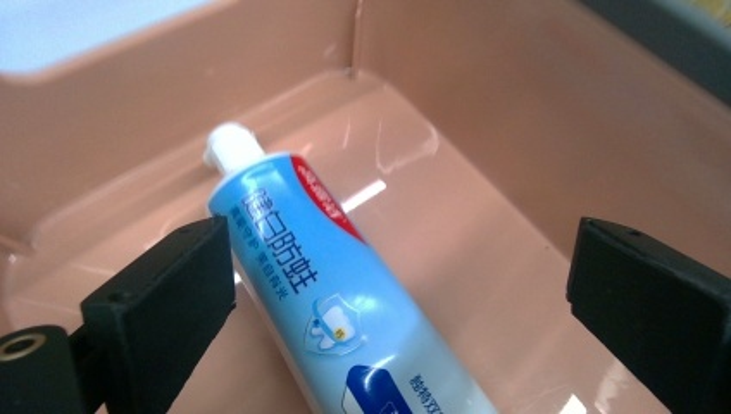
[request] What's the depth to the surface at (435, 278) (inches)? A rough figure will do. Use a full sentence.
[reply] The surface at (435, 278) sits 6 inches from the camera.
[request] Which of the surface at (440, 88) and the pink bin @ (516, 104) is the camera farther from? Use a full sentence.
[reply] Of the surface at (440, 88) and the pink bin @ (516, 104), the more distant from the viewpoint is the surface at (440, 88).
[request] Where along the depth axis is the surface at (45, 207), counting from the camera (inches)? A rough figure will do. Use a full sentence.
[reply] The estimated depth of the surface at (45, 207) from the camera is 6 inches.
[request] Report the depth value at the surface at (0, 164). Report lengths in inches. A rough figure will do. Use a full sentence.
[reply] The surface at (0, 164) is at a depth of 5 inches.
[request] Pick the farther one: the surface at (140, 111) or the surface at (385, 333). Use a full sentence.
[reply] Of the two, the surface at (140, 111) and the surface at (385, 333), the farther is the surface at (140, 111).
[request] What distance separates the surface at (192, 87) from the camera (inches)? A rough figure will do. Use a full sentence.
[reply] Seen from the camera, the surface at (192, 87) lies at a depth of 6 inches.
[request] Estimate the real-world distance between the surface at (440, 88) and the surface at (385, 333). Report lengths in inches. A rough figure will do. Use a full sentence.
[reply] Measured point to point, the surface at (440, 88) and the surface at (385, 333) are 4 inches apart.
